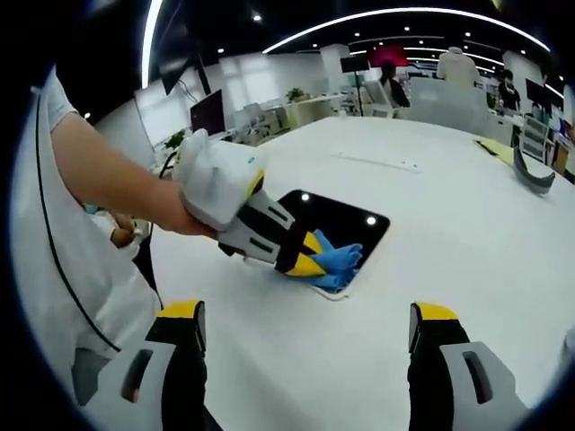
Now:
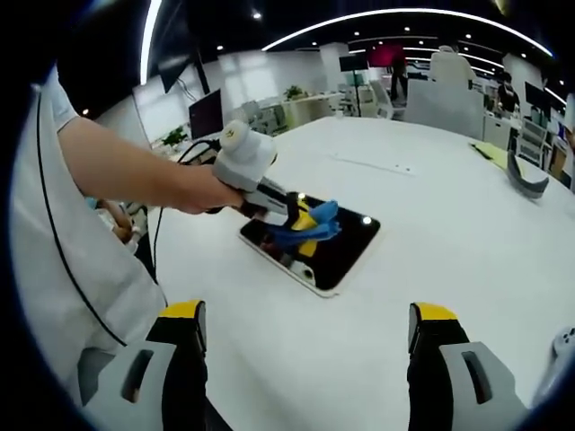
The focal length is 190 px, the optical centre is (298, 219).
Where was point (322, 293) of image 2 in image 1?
[329, 295]
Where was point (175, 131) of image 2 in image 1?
[177, 134]
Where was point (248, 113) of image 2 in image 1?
[250, 115]
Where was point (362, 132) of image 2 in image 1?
[365, 131]
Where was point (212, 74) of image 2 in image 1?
[213, 77]
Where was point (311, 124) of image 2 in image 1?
[312, 124]
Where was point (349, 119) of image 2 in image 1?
[353, 119]
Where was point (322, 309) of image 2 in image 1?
[327, 311]
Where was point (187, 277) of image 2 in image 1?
[186, 279]
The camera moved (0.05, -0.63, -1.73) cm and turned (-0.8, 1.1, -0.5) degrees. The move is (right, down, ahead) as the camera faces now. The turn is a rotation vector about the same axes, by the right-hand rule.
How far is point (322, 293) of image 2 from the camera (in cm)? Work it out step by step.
In image 1: (329, 295)
Lens distortion: small
Without the rotation = (329, 295) rotated by (0.8, -1.1, 0.5) degrees = (324, 292)
Parallax in x = 324 - 322 = 2 px, too small to triangulate
Depth by eye ≈ 22.5 cm
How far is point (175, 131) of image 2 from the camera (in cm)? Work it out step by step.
In image 1: (177, 134)
Lens distortion: too large to triangulate
Depth by eye ≈ 225.8 cm
